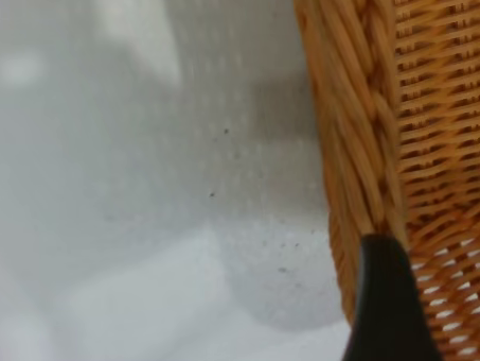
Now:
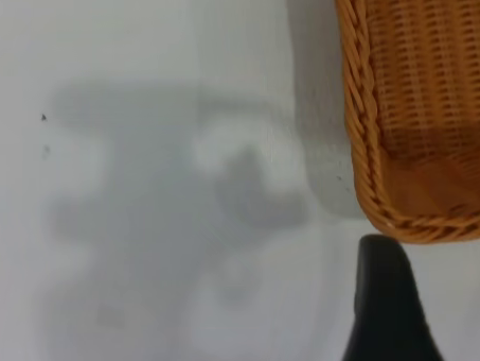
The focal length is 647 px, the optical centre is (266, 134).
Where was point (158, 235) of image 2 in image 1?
out of view
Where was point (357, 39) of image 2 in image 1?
[372, 107]
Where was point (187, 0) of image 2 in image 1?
out of view
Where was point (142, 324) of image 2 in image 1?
out of view
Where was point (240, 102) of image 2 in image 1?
[78, 167]
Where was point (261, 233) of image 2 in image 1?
out of view
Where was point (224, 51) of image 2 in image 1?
[27, 66]
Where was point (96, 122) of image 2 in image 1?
out of view
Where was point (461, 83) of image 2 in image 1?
out of view
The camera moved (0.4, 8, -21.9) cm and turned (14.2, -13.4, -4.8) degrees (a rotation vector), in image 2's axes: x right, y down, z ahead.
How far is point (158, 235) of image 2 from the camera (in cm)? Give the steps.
In image 1: out of view, so can't triangulate
Depth by eye ≈ 41.8 cm
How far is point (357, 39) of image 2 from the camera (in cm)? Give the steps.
In image 1: (372, 107)
Lens distortion: small
Corrected for the turn = (372, 107) rotated by (-14.2, 13.4, 4.8) degrees = (537, 291)
Shift in y = 291 - 39 = 252 px
Pixels from centre = 291 - 134 = 157 px
Depth = (focal length · move down - pixels from centre · move ahead) / shift = (647 · 8 - 157 · (-21.9)) / 252 = (5176 - (-3438.3)) / 252 = 8614.3 / 252 = 34.2 cm
